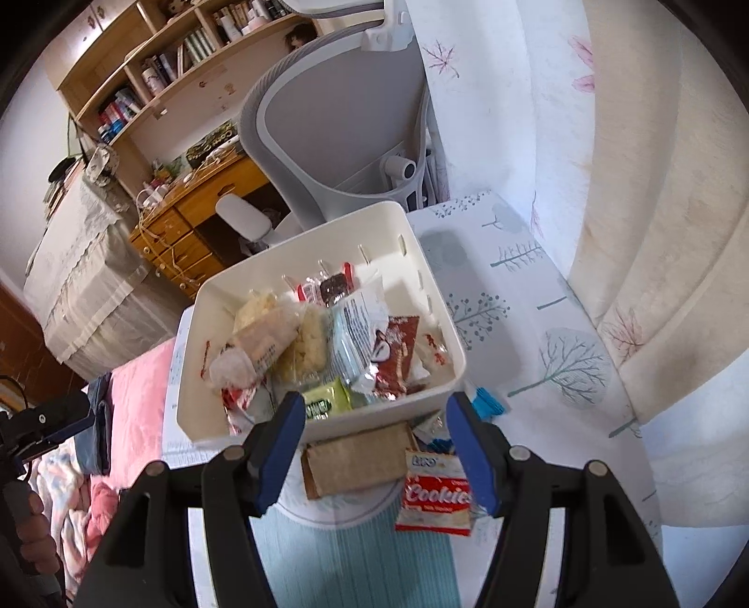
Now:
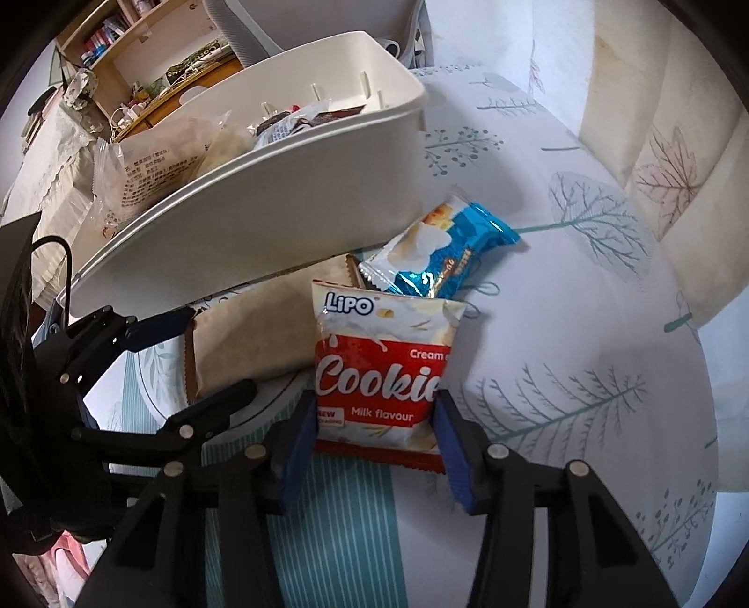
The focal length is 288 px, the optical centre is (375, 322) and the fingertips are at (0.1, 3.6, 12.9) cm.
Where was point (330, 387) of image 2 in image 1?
[415, 497]
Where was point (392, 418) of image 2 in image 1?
[442, 509]
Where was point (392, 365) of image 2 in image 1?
[443, 487]
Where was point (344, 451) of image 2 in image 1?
[422, 527]
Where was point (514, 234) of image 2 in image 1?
[506, 405]
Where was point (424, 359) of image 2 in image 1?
[458, 485]
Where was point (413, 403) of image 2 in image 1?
[452, 503]
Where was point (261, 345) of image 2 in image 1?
[359, 472]
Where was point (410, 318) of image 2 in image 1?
[452, 467]
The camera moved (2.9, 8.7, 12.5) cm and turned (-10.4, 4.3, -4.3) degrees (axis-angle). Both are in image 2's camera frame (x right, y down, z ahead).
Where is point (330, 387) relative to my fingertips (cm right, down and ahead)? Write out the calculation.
Same point in image 1: (415, 497)
Lens distortion: too large to triangulate
Depth: about 11.5 cm
Right of the camera = (x - centre x) * depth / focal length = (330 - 375) * 11.5 / 288 = -1.8 cm
Down from the camera = (y - centre y) * depth / focal length = (387 - 322) * 11.5 / 288 = 2.6 cm
From the fingertips = (right, down, depth) - fingertips = (-1.8, 2.6, 11.5) - (0.1, 3.6, 12.9) = (-1.9, -1.0, -1.4) cm
Is that point where the fingertips would close? maybe
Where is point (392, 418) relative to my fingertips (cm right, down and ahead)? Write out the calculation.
Same point in image 1: (442, 509)
Lens distortion: too large to triangulate
Depth: about 11.1 cm
Right of the camera: about 0.6 cm
Down from the camera: about 3.9 cm
From the fingertips = (right, down, depth) - fingertips = (0.6, 3.9, 11.1) - (0.1, 3.6, 12.9) = (0.5, 0.3, -1.8) cm
Is that point where the fingertips would close? yes
